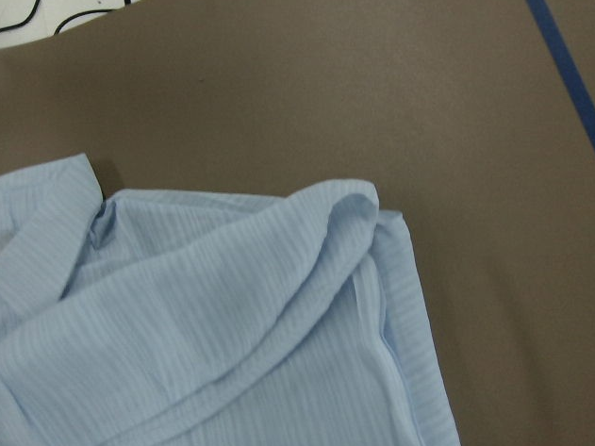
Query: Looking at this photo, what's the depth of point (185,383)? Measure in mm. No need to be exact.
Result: Around 258 mm
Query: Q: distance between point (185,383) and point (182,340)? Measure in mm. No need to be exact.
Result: Around 25 mm
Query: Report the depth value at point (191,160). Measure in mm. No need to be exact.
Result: Around 286 mm
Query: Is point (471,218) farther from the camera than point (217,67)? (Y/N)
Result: N
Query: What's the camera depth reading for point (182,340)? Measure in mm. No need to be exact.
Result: Around 263 mm
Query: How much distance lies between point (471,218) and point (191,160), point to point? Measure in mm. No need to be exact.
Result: Around 177 mm
